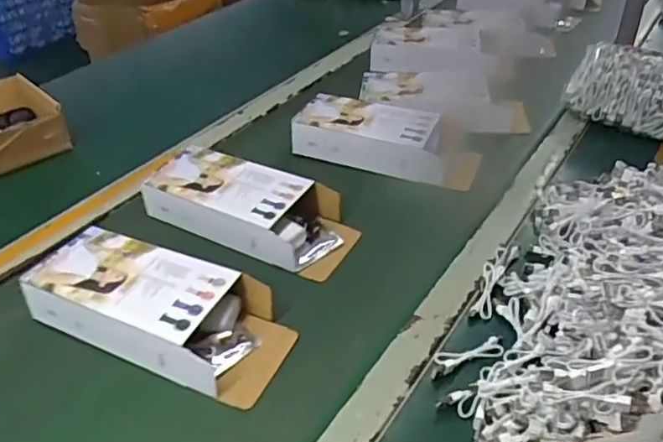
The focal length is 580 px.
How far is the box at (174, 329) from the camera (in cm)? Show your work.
Edge pixels: (45, 257), (283, 363)
Actual size ≈ 25.4 cm
Size in the image = √((283 - 45)² + (363 - 257)²) = 261 px
Distance from the camera = focal length · actual size / size in the image = 580 · 25.4 / 261 = 56.4 cm
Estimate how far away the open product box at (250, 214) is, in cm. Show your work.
Edge pixels: (153, 171), (352, 248)
Actual size ≈ 25.7 cm
Size in the image = √((352 - 153)² + (248 - 171)²) = 213 px
Distance from the camera = focal length · actual size / size in the image = 580 · 25.7 / 213 = 70.0 cm
